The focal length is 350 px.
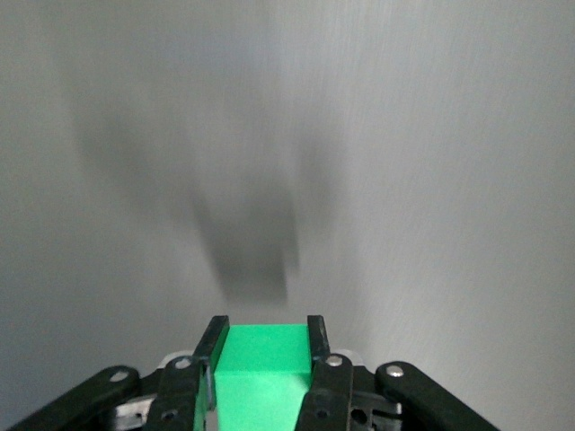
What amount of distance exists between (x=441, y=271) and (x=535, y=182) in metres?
0.066

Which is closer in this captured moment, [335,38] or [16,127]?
[335,38]

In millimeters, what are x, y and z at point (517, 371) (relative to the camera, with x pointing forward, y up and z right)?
(204, -90, 134)

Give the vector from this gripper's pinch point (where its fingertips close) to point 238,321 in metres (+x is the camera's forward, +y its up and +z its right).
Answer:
(0.045, 0.001, -0.021)

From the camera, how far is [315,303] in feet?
0.665

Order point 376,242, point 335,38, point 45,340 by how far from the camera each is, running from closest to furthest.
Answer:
1. point 335,38
2. point 376,242
3. point 45,340

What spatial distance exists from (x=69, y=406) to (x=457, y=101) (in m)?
0.199

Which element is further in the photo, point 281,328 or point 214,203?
point 214,203

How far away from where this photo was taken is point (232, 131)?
0.604 ft

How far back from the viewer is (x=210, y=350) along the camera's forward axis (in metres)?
0.128

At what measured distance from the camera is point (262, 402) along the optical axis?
12.3 cm

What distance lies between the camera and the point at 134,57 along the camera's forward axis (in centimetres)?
18.0

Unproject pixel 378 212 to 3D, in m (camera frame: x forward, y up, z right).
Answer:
(0.188, 0.004, 0.048)

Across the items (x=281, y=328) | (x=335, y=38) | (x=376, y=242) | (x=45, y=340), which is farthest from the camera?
(x=45, y=340)

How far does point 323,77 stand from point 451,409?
0.493ft

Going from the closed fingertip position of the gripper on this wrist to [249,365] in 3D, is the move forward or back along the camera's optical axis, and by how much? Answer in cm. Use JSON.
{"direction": "back", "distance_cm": 3.9}

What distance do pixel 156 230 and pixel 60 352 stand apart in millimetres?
108

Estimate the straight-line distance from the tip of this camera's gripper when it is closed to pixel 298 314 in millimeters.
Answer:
44

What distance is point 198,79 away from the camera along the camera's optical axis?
18.0cm

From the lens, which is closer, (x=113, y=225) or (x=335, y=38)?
(x=335, y=38)

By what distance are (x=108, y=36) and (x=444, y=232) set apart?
8.05 inches

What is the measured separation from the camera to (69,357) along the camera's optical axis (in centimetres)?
22.1

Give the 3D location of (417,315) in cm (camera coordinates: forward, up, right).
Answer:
(20.0, -5.6, 7.3)

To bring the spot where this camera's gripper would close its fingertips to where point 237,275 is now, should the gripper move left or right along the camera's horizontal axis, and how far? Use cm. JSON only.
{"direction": "left", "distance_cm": 2.0}

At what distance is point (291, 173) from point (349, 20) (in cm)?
8.0

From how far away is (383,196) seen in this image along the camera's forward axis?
0.610 feet

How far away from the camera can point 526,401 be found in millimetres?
208
